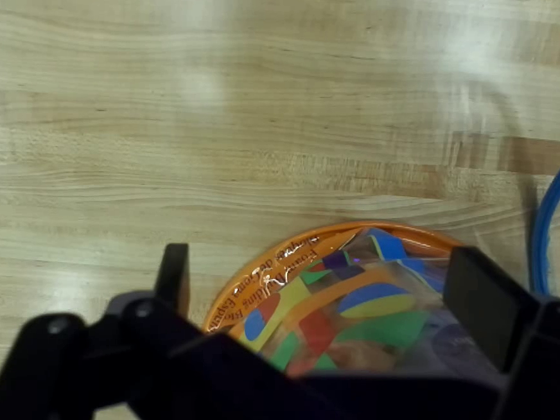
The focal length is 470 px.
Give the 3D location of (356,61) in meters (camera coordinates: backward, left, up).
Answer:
(-0.332, -0.052, 0.102)

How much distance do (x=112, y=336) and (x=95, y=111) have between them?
0.254 meters

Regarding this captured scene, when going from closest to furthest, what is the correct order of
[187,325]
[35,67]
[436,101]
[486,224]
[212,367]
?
[212,367] → [187,325] → [35,67] → [436,101] → [486,224]

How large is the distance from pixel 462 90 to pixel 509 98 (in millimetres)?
35

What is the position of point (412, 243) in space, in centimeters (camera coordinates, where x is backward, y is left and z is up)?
(-35.8, -9.7, -2.5)

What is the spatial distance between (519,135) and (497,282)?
0.262m

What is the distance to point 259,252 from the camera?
1.205ft

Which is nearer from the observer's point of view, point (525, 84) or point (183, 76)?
point (183, 76)

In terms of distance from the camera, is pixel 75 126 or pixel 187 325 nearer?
pixel 187 325

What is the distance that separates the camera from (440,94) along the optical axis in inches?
13.60

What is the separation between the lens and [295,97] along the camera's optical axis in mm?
335

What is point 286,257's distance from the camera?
1.138 feet

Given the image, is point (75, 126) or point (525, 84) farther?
point (525, 84)

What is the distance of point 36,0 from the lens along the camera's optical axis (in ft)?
0.978

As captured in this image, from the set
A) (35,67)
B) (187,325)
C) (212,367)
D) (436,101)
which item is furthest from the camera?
(436,101)

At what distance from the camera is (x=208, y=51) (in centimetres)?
31.9

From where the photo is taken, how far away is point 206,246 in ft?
1.188

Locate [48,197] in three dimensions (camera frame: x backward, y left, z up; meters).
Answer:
(-0.338, 0.173, 0.009)

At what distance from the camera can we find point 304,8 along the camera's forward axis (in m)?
0.318

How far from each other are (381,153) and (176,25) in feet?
0.559

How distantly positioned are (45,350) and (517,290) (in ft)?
0.390

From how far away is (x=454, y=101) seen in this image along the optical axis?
1.141ft

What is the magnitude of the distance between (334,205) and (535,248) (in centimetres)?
15.8
